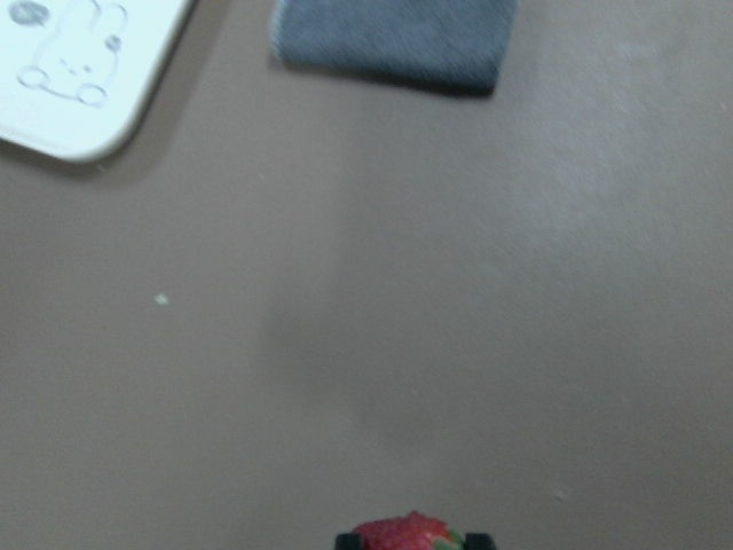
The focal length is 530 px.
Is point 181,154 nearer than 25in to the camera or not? yes
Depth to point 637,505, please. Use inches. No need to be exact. 9
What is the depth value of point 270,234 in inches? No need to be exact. 12
